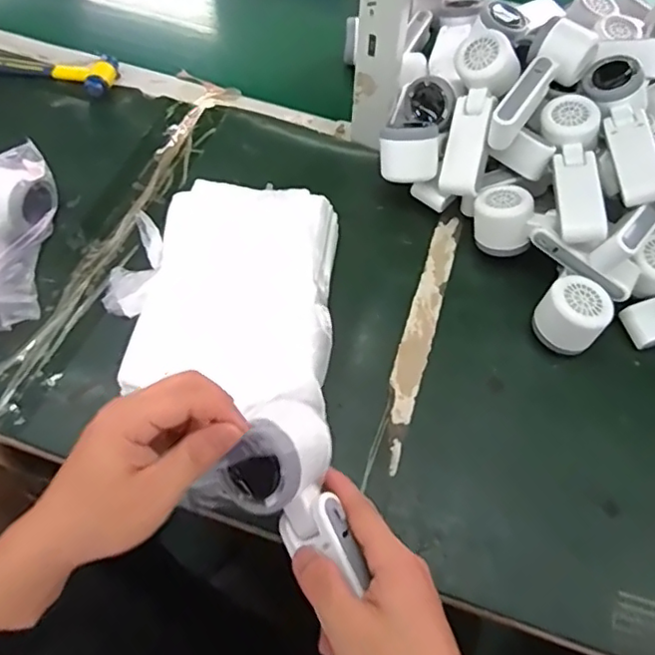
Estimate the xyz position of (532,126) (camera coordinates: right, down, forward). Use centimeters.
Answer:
(21.8, -21.4, 57.9)

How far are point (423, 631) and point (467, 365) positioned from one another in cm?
24.7

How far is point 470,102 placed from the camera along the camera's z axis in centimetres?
55.7

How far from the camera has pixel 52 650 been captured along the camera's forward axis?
657 mm

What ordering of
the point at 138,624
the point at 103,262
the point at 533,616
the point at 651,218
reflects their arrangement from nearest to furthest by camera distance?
the point at 533,616
the point at 651,218
the point at 103,262
the point at 138,624

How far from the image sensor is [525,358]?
54.1 centimetres

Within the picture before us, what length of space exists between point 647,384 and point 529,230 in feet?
0.588

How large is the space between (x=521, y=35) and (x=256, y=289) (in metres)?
0.421

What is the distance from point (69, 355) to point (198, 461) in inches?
9.65

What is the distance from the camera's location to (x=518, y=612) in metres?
0.455

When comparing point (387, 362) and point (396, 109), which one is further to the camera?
point (396, 109)

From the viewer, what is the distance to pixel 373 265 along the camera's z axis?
583 mm

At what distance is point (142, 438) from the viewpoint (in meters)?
0.338

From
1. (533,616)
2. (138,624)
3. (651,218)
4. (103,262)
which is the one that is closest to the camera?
(533,616)

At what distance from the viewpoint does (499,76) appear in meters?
0.537

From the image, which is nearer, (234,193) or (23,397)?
(23,397)

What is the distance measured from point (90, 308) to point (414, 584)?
1.218 ft

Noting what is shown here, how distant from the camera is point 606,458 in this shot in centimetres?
50.3

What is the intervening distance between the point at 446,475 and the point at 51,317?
37.6 centimetres

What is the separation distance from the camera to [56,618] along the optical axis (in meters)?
0.667

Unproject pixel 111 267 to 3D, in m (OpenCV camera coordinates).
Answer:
(-0.207, -0.061, 0.575)

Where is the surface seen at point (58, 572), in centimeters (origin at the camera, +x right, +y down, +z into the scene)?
(-14.2, 12.8, 34.2)

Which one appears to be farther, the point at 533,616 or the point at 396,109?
the point at 396,109
